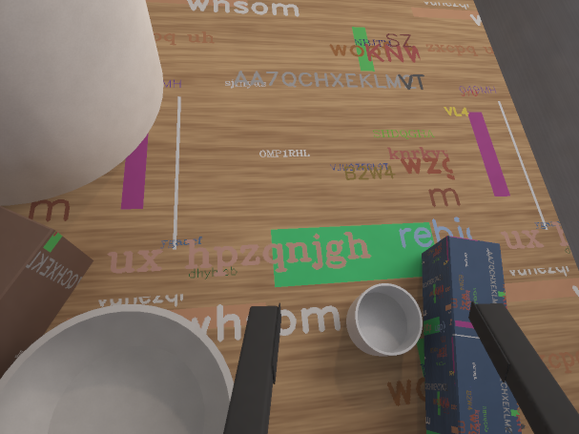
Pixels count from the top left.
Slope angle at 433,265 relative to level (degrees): 90 deg
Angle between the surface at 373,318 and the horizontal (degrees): 0 deg
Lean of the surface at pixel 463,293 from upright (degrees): 90 deg
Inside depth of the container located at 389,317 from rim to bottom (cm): 1.8 cm
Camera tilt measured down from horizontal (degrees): 67 deg
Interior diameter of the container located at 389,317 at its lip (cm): 3.6 cm
